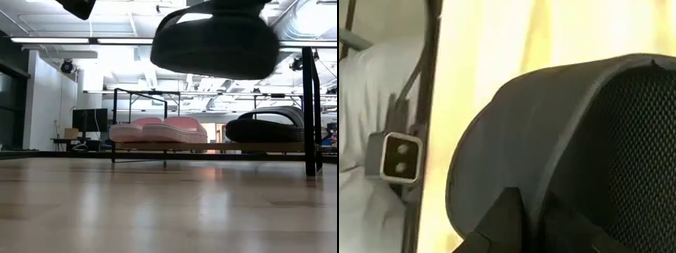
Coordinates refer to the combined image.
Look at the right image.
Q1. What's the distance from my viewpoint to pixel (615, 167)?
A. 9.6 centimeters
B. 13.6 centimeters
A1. B

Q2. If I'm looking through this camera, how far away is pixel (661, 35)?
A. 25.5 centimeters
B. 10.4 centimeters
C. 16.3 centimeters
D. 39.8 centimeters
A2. A

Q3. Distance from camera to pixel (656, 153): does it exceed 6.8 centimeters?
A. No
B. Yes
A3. B

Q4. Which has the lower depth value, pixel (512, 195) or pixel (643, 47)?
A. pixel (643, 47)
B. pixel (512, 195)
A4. B

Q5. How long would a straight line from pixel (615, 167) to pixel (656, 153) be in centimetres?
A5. 1.6 centimeters

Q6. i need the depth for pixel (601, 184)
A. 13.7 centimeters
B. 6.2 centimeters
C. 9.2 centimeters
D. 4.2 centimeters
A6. A

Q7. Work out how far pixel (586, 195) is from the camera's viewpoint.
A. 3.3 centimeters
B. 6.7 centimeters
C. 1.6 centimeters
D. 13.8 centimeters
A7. D

